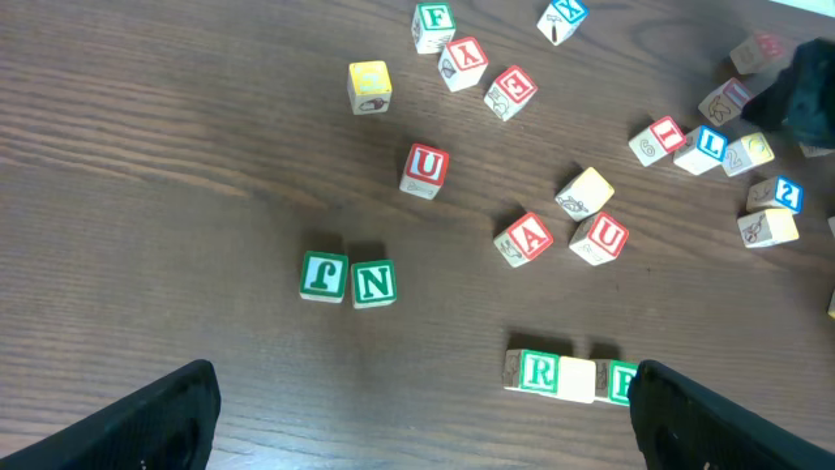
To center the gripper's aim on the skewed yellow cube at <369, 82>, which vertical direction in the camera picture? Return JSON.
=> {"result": "up"}
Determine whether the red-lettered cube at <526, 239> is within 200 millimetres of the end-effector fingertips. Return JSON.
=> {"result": false}
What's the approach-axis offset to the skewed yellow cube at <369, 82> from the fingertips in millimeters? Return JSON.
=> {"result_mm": 289}
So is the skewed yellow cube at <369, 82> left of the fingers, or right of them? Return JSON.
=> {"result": "left"}
